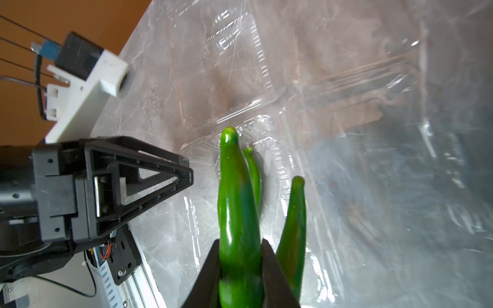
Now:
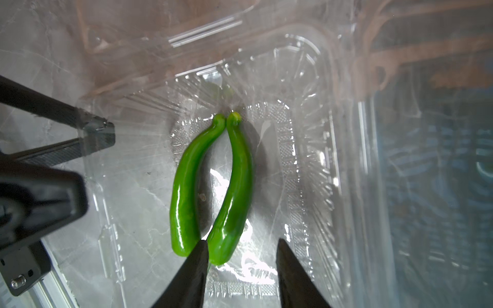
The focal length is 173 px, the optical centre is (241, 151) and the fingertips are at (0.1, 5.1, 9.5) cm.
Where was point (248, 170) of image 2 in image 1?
[258, 176]
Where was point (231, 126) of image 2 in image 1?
[247, 154]
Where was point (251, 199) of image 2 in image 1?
[262, 195]
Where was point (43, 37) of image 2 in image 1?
[147, 121]
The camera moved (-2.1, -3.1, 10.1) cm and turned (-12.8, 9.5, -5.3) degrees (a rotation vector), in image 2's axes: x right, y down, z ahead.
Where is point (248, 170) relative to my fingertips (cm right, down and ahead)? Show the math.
In image 1: (258, 176)
Lens distortion: small
Corrected for the turn = (258, 176) rotated by (12.8, -9.5, 5.3) degrees = (229, 137)
Shift in y = 137 - 170 = -33 px
Pixels from centre = 137 - 151 = -14 px
Depth = (focal length * move down - pixels from centre * move ahead) / shift = (173 * (-3.1) - (-14) * 10.1) / (-33) = (-536.3 - (-141.4)) / (-33) = -394.9 / (-33) = 12.0 cm
Right of the camera = (x - centre x) * depth / focal length = (248 - 241) * 12.0 / 173 = 0.5 cm
Down from the camera = (y - centre y) * depth / focal length = (170 - 151) * 12.0 / 173 = 1.3 cm
From the fingertips = (right, down, depth) - fingertips = (0.5, 1.3, 12.0) - (0.1, 5.1, 9.5) = (0.4, -3.8, 2.5) cm
Would closing now pinch that exact spot? no
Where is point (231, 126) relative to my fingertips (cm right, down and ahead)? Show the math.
In image 1: (247, 154)
Lens distortion: small
Corrected for the turn = (247, 154) rotated by (12.8, -9.5, 5.3) degrees = (219, 114)
Shift in x = 219 - 231 = -12 px
Pixels from centre = 219 - 241 = -22 px
Depth = (focal length * move right - pixels from centre * move ahead) / shift = (173 * (-2.1) - (-22) * 10.1) / (-12) = (-363.3 - (-222.2)) / (-12) = -141.1 / (-12) = 11.8 cm
Right of the camera ≈ -0.7 cm
Down from the camera ≈ -1.5 cm
From the fingertips = (right, down, depth) - fingertips = (-0.7, -1.5, 11.8) - (0.1, 5.1, 9.5) = (-0.8, -6.6, 2.3) cm
Would closing now pinch that exact spot? no
